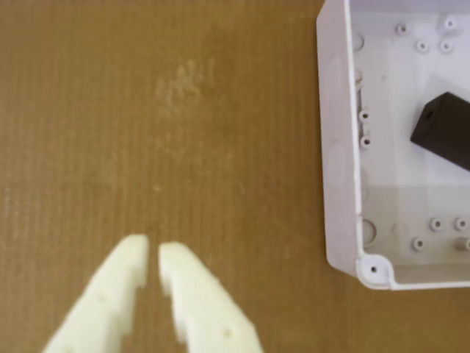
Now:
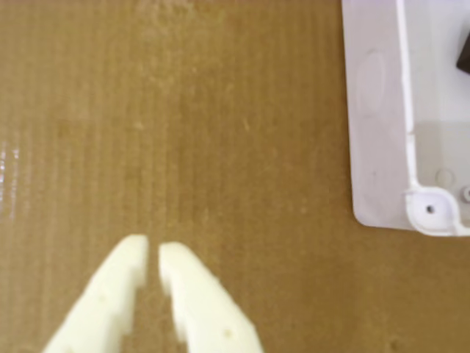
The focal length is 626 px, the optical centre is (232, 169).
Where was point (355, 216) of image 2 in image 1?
[328, 261]
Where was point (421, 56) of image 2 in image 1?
[382, 131]
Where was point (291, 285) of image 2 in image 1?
[277, 316]
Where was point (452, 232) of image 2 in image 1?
[388, 287]
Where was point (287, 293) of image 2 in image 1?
[274, 322]
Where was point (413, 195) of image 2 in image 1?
[361, 260]
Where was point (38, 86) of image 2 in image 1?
[77, 156]
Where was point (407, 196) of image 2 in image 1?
[357, 260]
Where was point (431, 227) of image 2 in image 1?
[374, 282]
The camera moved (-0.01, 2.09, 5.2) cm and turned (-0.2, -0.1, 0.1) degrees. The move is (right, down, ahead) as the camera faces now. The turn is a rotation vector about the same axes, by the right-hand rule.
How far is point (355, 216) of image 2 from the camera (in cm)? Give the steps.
Match in image 1: (328, 261)
Lens distortion: small
Without the rotation = (328, 261) rotated by (0.2, 0.1, -0.1) degrees = (329, 259)
Parallax in y = 259 − 216 = 43 px
Pixels from centre = 259 − 169 = 90 px
Depth = (focal length × move down − pixels from centre × move ahead) ÷ parallax = (626 × 2.09 − 90 × 5.2) ÷ 43 = (1308.34 − 468) ÷ 43 = 840.34 ÷ 43 = 19.5 cm
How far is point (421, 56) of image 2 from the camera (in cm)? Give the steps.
Match in image 1: (382, 131)
Lens distortion: small
Without the rotation = (382, 131) rotated by (0.2, 0.1, -0.1) degrees = (383, 129)
Parallax in y = 129 − 56 = 73 px
Pixels from centre = 129 − 169 = -40 px
Depth = (focal length × move down − pixels from centre × move ahead) ÷ parallax = (626 × 2.09 − (-40) × 5.2) ÷ 73 = (1308.34 − (-208)) ÷ 73 = 1516.34 ÷ 73 = 20.8 cm
